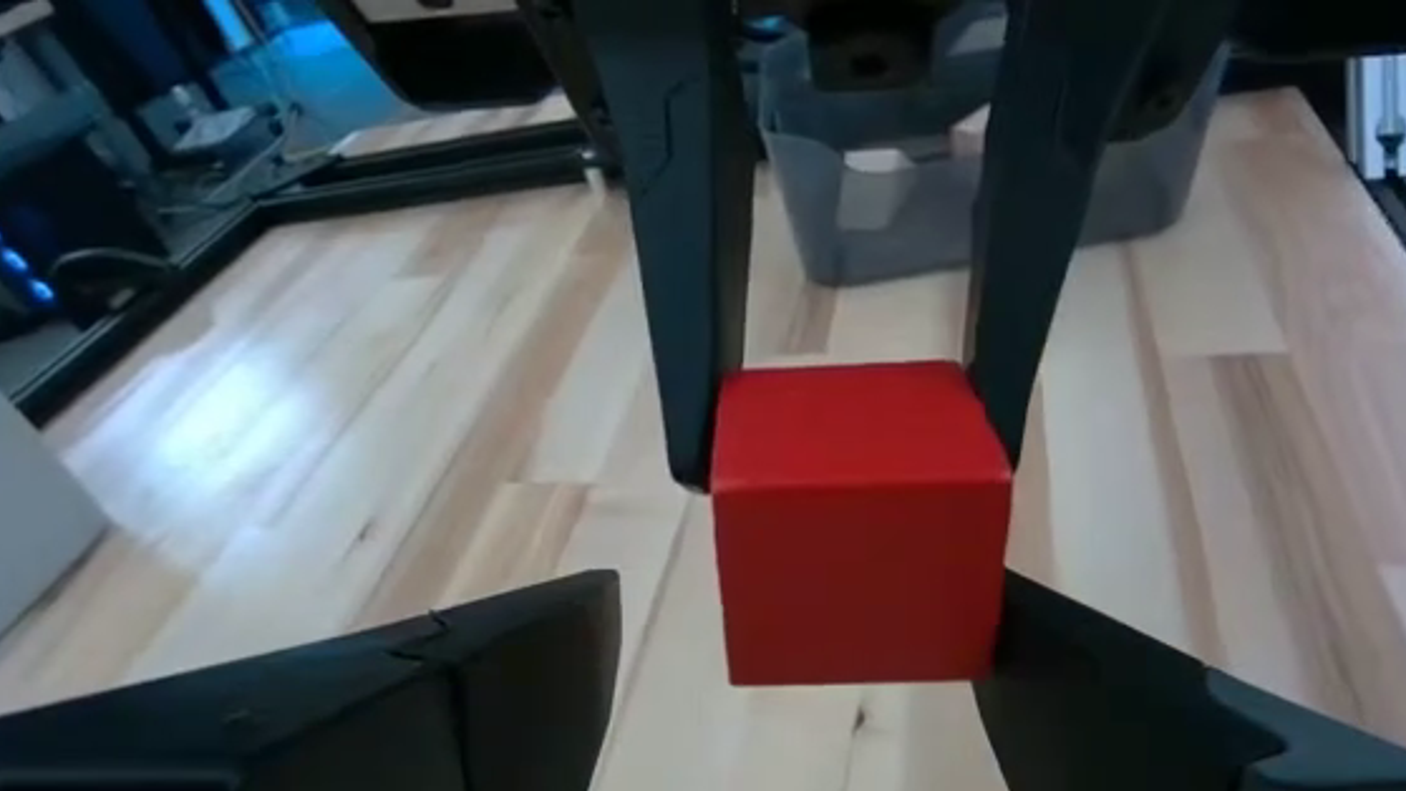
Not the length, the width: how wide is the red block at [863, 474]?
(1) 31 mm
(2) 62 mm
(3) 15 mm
(1) 31 mm
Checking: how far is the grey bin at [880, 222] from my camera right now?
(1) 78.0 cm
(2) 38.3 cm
(2) 38.3 cm
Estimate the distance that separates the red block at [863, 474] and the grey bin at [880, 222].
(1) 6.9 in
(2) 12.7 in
(2) 12.7 in
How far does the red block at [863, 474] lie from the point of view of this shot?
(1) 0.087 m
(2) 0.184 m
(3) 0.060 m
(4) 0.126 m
(1) 0.087 m
